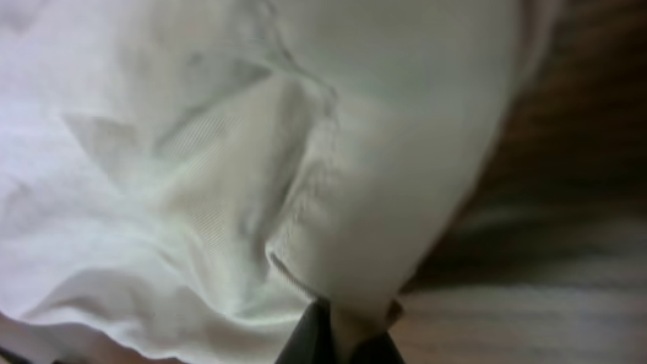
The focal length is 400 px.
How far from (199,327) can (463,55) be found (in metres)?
0.16

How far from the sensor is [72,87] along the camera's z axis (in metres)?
0.11

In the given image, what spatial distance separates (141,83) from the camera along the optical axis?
95mm

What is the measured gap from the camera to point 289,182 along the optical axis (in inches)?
3.54

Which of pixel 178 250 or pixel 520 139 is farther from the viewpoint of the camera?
pixel 178 250

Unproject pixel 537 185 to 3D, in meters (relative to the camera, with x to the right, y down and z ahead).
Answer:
(0.035, 0.001, 0.063)

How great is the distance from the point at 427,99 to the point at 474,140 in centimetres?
1.0

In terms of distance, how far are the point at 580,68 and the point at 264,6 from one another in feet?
0.16

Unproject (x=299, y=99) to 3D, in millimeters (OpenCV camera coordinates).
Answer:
(-4, -16, 75)

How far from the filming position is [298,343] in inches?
2.80

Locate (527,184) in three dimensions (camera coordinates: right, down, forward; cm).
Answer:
(3.3, 0.0, 6.4)

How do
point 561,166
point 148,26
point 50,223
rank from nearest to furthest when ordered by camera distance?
point 561,166
point 148,26
point 50,223

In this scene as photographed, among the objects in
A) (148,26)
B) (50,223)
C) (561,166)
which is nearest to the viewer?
(561,166)

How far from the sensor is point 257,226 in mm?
105

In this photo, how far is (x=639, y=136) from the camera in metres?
0.05

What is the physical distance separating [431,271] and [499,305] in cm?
1.5

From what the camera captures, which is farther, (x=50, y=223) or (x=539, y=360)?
(x=50, y=223)

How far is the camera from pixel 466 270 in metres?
0.08

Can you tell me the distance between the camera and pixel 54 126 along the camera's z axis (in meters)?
0.13

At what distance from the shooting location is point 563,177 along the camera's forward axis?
0.06m

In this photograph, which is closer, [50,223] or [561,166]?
[561,166]

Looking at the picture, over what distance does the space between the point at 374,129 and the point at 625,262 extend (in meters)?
0.05
